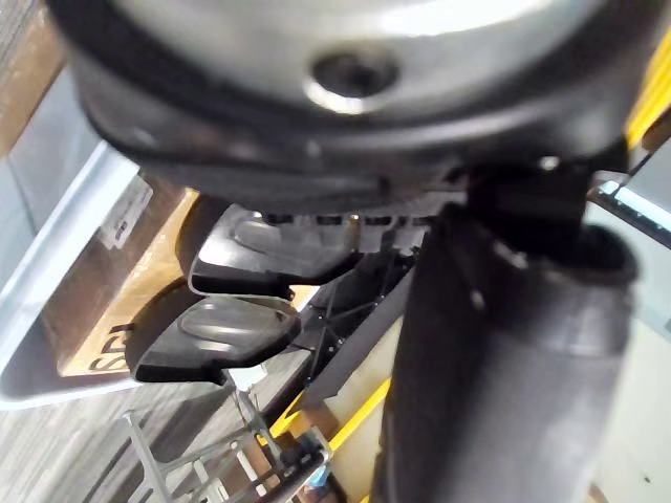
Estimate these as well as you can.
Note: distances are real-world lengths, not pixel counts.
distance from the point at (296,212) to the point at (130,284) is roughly 0.331 m
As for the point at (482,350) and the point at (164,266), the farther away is the point at (164,266).
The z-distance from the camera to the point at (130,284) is 0.315 m.
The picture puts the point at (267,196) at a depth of 0.053 m.
